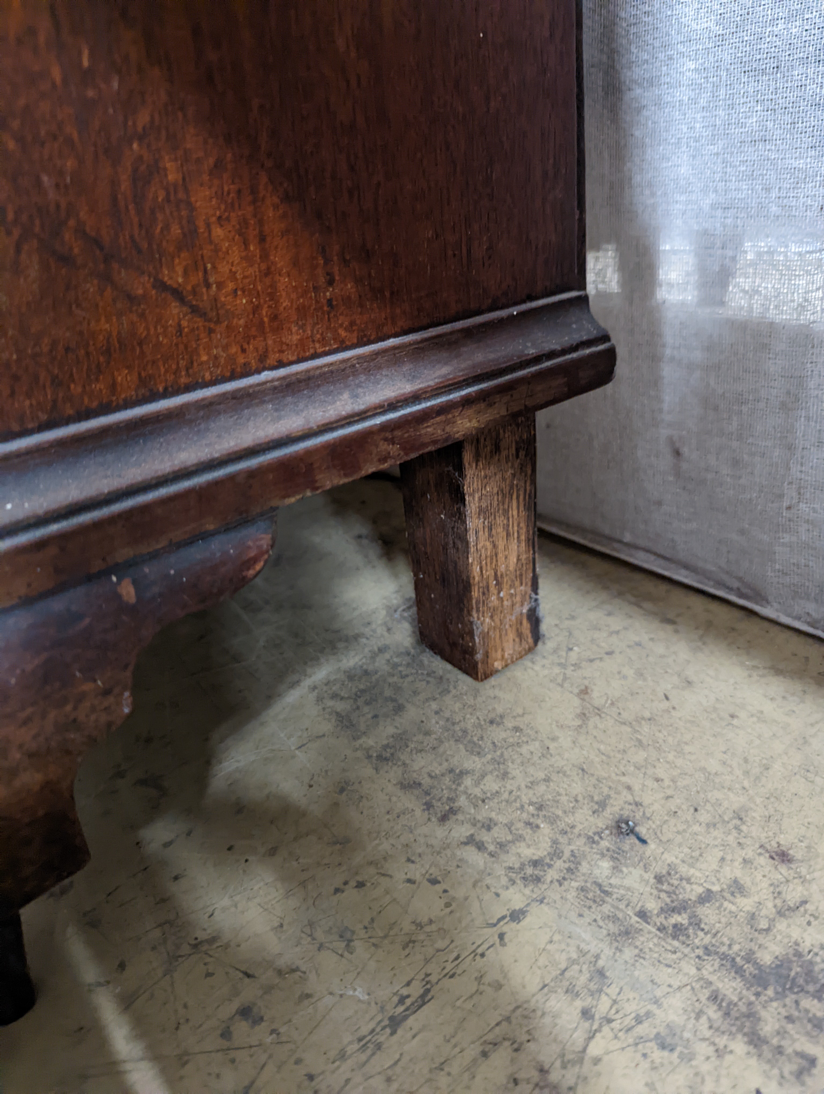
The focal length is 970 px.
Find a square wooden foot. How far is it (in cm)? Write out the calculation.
Position in the image: (475, 547)
Edge pixels: (475, 678), (477, 433)
Apparent size = sqrt((477 - 475)^2 + (678 - 433)^2) = 245 px
Actual size: about 11.5 cm
Distance from the camera = focal length * actual size / apparent size = 970 * 11.5 / 245 = 45.5 cm
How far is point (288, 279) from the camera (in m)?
0.30
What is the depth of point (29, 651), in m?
0.28
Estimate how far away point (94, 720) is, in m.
0.29
